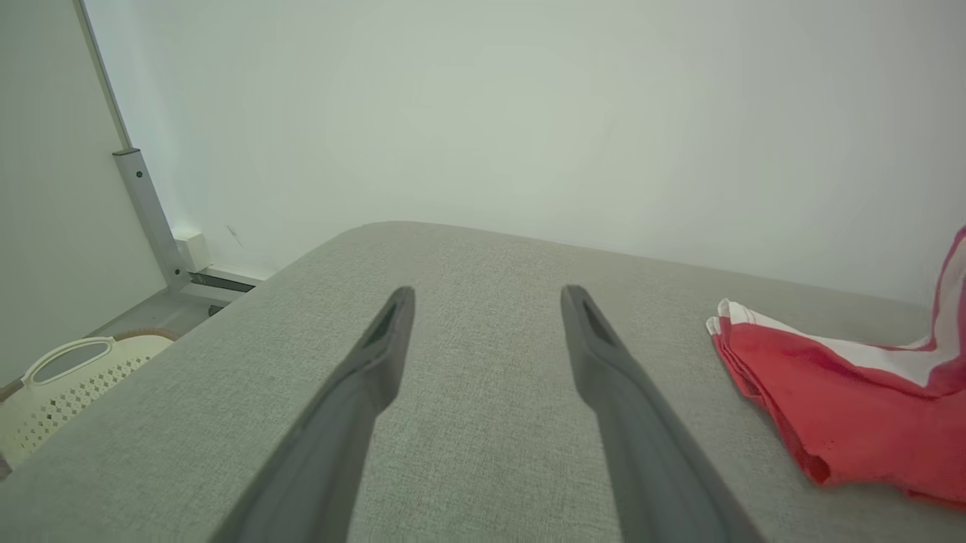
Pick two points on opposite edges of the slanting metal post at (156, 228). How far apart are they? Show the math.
Real size: about 30.5 cm
Edge pixels: (125, 149), (181, 288)
Apparent size = sqrt((181 - 125)^2 + (288 - 149)^2) = 150 px
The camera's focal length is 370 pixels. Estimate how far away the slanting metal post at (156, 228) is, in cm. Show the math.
Depth = focal length * real size / apparent size = 370 * 30.5 / 150 = 75.2 cm
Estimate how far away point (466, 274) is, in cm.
38.6
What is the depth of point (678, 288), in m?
0.384
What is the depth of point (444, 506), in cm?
19.3
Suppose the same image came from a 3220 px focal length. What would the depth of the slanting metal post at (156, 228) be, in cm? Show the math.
Depth = focal length * real size / apparent size = 3220 * 30.5 / 150 = 654.7 cm
